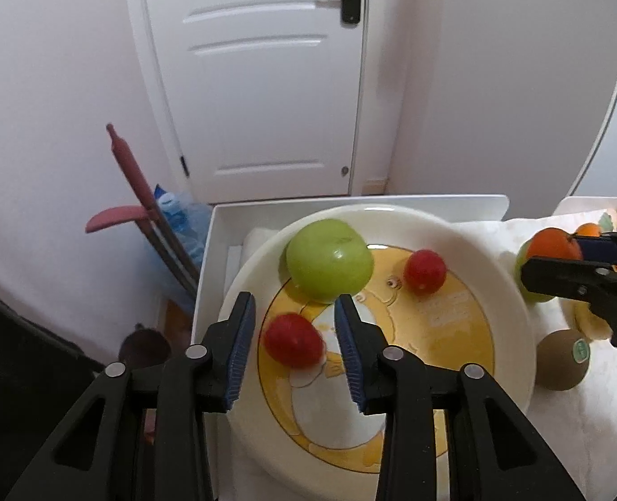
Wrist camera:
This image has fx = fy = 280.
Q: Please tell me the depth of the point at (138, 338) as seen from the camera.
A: 639 mm
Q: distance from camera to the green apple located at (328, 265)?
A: 148 mm
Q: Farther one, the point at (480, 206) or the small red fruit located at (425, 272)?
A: the point at (480, 206)
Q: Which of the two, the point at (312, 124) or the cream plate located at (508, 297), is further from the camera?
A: the point at (312, 124)
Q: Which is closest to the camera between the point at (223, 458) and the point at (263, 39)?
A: the point at (223, 458)
